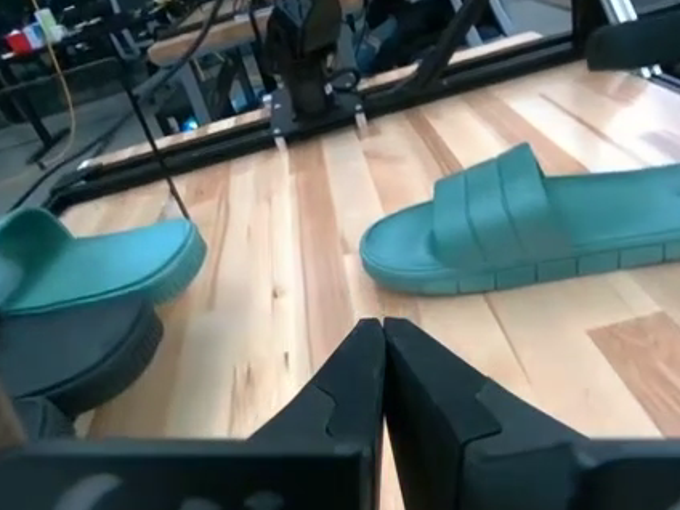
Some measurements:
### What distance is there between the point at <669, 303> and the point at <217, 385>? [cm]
~28.5 cm

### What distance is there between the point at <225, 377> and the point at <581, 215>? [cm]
~26.6 cm

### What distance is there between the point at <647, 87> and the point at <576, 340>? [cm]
~39.3 cm

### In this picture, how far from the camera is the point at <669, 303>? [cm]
~30.7 cm

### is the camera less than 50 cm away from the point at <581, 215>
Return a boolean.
true

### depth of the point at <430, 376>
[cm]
~7.6 cm

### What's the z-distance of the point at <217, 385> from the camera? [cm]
~34.4 cm

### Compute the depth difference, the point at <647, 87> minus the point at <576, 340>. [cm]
~25.3 cm

